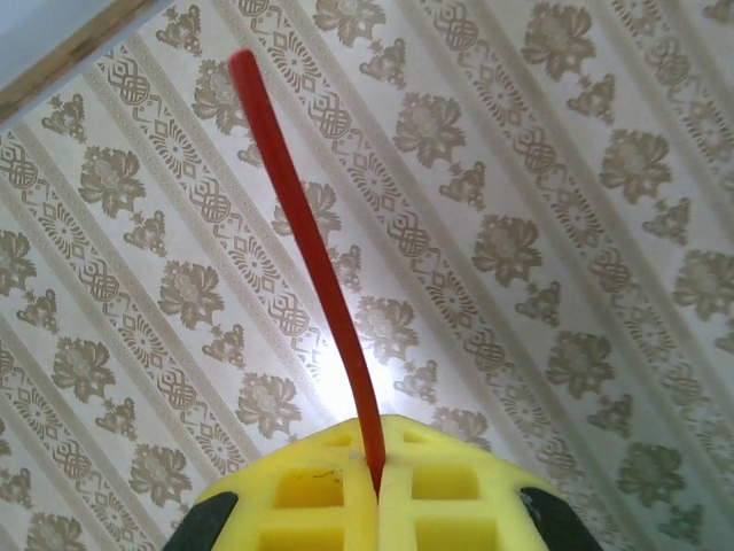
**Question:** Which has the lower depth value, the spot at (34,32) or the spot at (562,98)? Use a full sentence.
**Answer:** Of the two, the spot at (34,32) and the spot at (562,98), the one nearest the camera is the spot at (562,98).

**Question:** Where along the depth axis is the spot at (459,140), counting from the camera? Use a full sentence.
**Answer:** As far as I can tell, the spot at (459,140) is 41.8 cm from the camera.

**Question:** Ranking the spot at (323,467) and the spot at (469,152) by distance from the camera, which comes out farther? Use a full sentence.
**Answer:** Comparing the spot at (323,467) with the spot at (469,152), the object at greater depth is the spot at (469,152).

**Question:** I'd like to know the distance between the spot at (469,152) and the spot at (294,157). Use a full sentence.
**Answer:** The distance from the spot at (469,152) to the spot at (294,157) is 16.6 cm.

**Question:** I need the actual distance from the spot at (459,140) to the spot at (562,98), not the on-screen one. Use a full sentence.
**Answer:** The real-world distance between the spot at (459,140) and the spot at (562,98) is approximately 10.2 cm.

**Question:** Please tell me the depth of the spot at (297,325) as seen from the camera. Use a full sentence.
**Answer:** Looking through the camera, the spot at (297,325) is about 44.3 cm away.

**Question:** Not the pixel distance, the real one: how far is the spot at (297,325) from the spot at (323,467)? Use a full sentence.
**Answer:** A string stretched from the spot at (297,325) to the spot at (323,467) would measure 37.8 cm.

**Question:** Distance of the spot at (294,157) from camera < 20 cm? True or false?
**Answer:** False.

